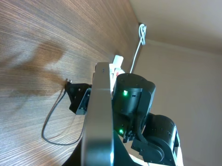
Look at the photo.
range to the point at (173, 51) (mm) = 950
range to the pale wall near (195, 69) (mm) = 908
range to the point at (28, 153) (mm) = 356
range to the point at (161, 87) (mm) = 965
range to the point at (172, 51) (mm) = 952
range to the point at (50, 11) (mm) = 284
